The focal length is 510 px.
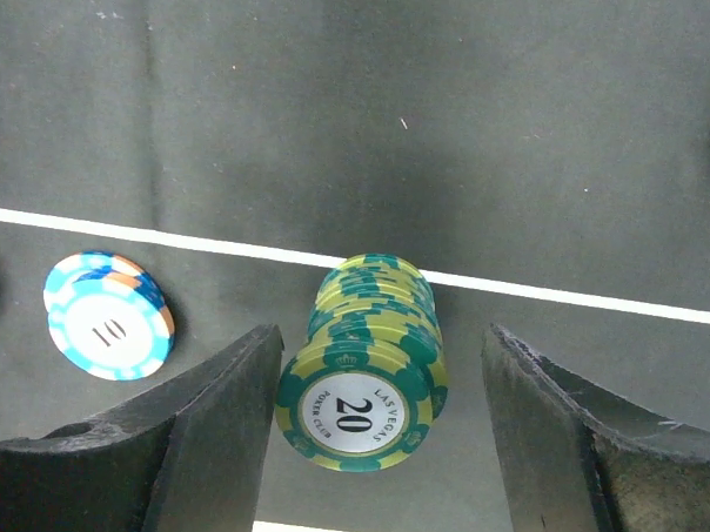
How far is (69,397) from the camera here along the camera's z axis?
0.657 ft

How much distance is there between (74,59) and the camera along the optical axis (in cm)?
14.8

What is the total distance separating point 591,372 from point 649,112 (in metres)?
0.093

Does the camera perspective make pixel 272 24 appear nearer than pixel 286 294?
Yes

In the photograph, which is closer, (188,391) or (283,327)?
(188,391)

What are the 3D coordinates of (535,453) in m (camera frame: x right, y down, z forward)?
(0.035, 0.037, 0.097)

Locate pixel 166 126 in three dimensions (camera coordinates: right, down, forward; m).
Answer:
(-0.055, -0.041, 0.154)

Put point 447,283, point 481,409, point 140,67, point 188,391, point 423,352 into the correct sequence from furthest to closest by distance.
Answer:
point 481,409 > point 447,283 > point 140,67 > point 423,352 > point 188,391

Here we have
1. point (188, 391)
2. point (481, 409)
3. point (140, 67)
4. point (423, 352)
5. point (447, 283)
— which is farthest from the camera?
point (481, 409)

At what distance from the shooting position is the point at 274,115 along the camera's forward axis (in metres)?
0.151

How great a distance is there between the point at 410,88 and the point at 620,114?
61 millimetres

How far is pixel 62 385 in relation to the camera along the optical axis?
0.198m

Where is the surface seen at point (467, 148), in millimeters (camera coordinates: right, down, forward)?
(34, -35, 151)

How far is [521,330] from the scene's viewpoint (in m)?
0.176

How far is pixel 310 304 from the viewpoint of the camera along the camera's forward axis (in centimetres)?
17.7

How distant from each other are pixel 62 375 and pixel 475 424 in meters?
0.158

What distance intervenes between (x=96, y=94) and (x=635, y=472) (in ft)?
0.526

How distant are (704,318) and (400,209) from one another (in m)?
0.114

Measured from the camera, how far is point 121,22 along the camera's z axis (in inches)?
5.62

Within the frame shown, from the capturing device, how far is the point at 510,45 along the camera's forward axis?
0.138 m

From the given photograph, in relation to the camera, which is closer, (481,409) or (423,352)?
(423,352)

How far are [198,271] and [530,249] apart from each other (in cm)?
11.0

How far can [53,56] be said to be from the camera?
0.484 ft
